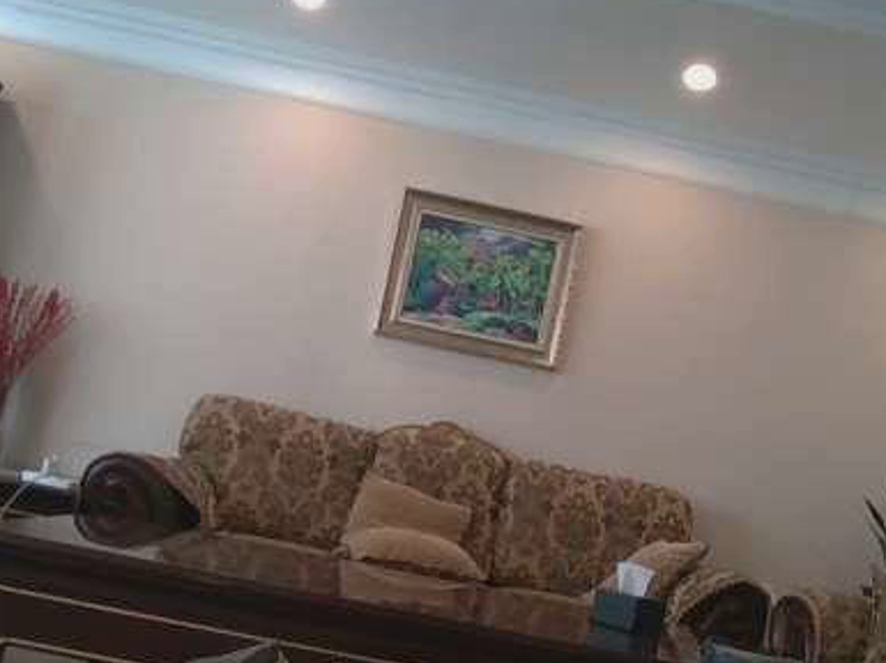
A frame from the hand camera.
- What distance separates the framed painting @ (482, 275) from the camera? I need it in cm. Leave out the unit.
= 388.8
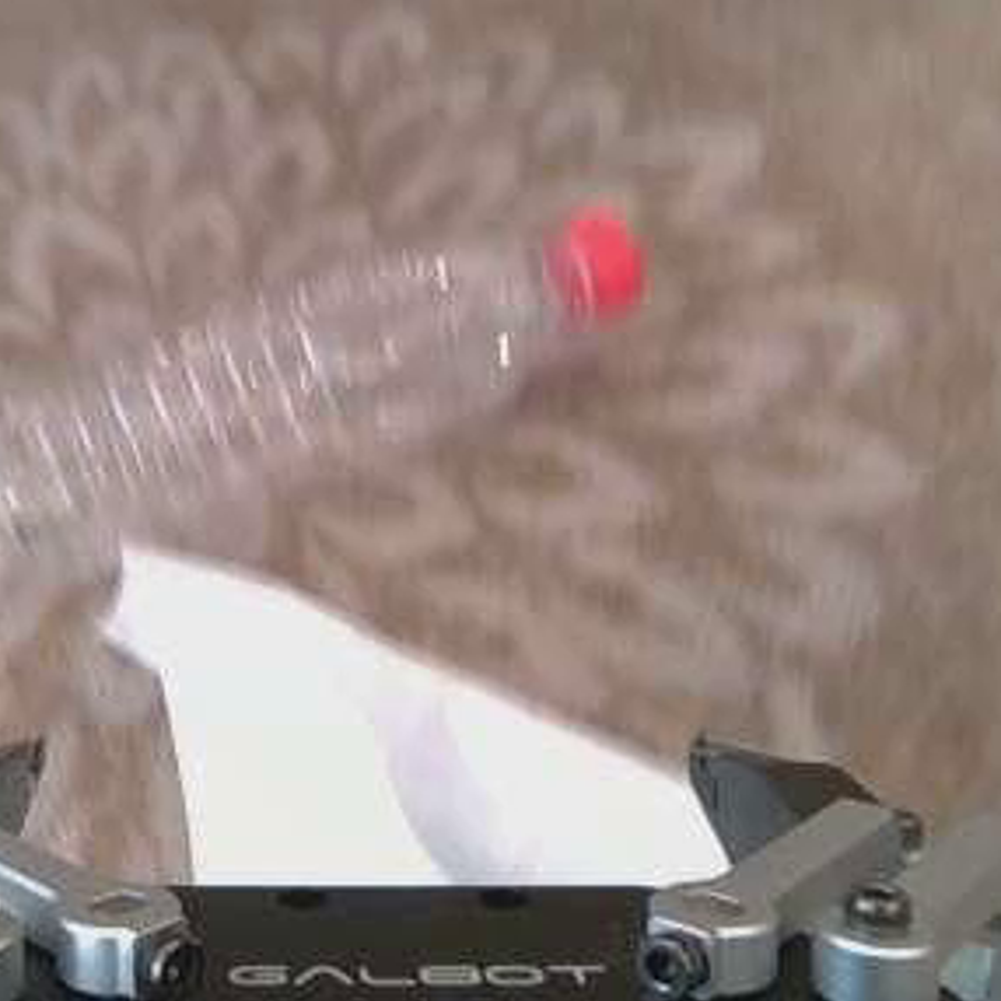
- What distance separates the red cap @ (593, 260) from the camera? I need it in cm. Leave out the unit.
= 40.8
